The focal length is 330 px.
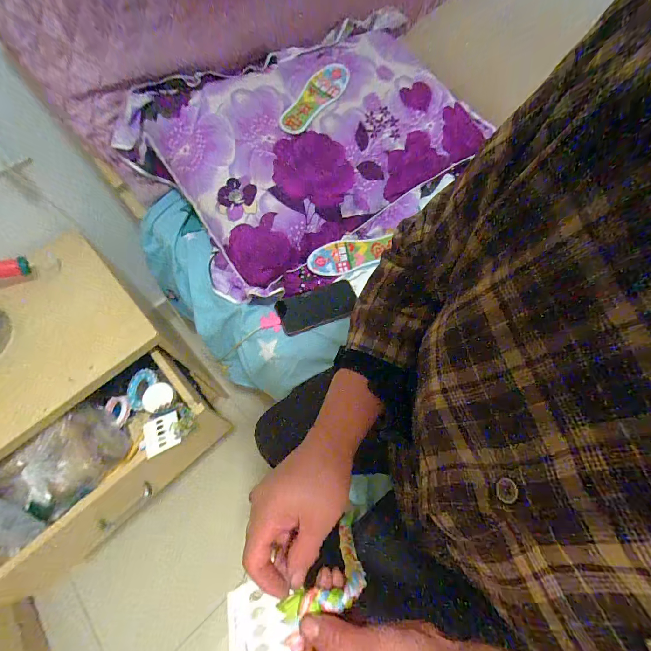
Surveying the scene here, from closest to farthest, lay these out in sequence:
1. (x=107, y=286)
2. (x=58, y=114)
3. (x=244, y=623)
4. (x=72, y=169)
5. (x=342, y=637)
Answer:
(x=342, y=637)
(x=244, y=623)
(x=58, y=114)
(x=72, y=169)
(x=107, y=286)

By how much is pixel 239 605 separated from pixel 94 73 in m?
0.807

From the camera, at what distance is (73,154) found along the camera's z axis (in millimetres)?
619

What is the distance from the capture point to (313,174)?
2.111 feet

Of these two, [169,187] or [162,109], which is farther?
[169,187]

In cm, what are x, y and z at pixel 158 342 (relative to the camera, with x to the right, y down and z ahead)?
(-34.2, 3.4, 66.5)

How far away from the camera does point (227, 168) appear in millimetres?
607

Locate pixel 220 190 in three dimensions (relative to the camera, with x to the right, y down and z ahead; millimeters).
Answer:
(-198, -256, 616)

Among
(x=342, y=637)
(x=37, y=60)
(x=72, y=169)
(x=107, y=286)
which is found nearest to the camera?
(x=342, y=637)

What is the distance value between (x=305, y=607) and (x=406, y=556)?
10.4 cm

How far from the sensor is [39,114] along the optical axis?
560 mm

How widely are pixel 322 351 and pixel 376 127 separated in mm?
500

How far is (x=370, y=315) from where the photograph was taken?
303 millimetres

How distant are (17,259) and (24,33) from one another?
38.4cm

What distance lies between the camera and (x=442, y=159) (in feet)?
2.516

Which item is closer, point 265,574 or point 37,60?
point 265,574

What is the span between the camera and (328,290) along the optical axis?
25.82 inches

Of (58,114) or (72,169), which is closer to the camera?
(58,114)

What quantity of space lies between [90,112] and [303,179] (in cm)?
40.2

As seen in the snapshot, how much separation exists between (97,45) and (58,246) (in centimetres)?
38.7

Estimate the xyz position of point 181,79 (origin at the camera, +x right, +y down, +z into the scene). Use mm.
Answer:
(-285, -484, 642)

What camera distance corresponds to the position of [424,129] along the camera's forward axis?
0.737 m

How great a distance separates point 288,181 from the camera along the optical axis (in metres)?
0.632
